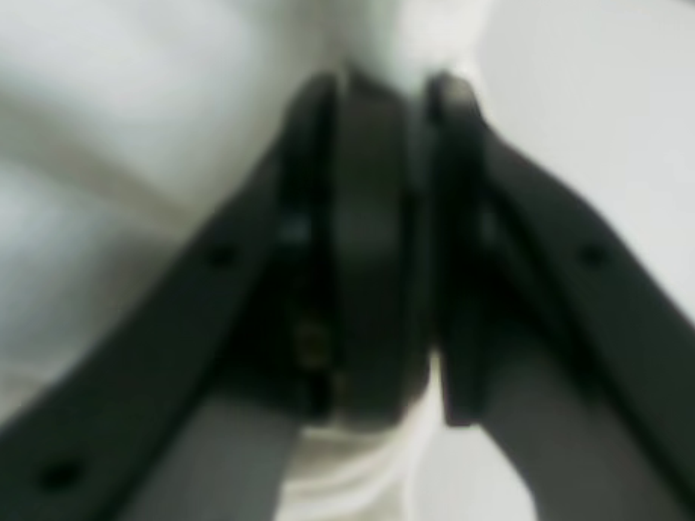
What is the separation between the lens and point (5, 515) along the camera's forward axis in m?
0.058

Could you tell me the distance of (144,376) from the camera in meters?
0.071

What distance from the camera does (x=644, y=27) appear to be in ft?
1.491

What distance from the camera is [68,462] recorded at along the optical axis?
63 mm

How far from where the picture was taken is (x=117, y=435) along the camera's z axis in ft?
0.213

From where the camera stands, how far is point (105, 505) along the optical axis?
0.194 feet

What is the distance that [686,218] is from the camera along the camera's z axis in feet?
1.381

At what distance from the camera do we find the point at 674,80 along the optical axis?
44.7cm
